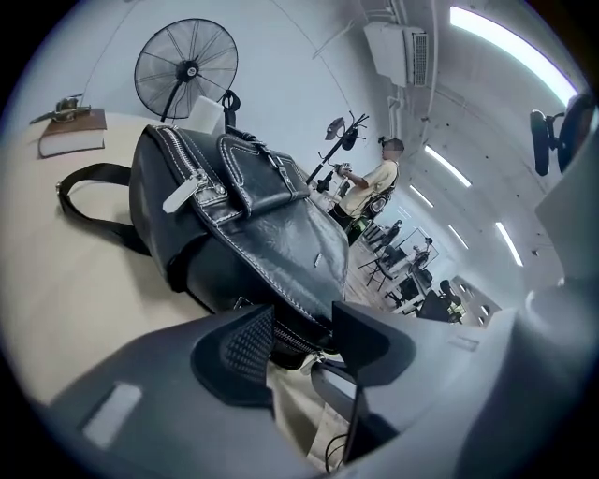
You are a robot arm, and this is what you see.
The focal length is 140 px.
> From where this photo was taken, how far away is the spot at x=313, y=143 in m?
2.12
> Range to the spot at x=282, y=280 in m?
0.10
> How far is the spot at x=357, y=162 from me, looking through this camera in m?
3.18
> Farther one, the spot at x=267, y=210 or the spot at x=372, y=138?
spot at x=372, y=138
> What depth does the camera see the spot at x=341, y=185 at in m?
3.46
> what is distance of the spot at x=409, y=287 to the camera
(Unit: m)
2.30
